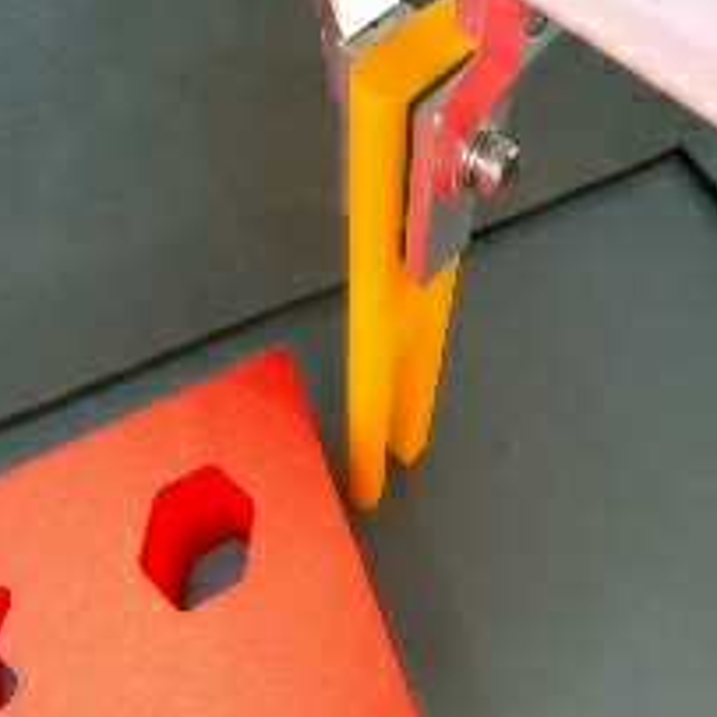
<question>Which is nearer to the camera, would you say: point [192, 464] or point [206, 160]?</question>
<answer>Point [192, 464]</answer>
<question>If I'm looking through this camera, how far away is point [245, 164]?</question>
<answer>About 25.1 centimetres</answer>
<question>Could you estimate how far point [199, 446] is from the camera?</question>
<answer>About 18.8 centimetres</answer>
